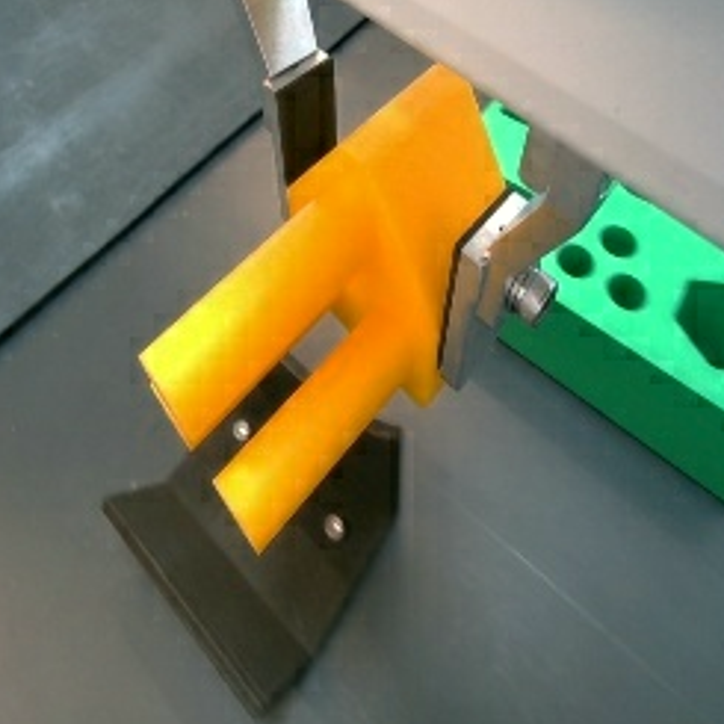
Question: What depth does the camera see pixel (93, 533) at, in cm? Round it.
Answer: 27

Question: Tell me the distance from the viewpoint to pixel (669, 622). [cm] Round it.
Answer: 24

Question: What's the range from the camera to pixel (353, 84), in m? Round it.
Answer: 0.47

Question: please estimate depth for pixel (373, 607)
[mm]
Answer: 246

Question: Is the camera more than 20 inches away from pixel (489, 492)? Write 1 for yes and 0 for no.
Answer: 0

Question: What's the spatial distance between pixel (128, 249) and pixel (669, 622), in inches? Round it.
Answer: 16

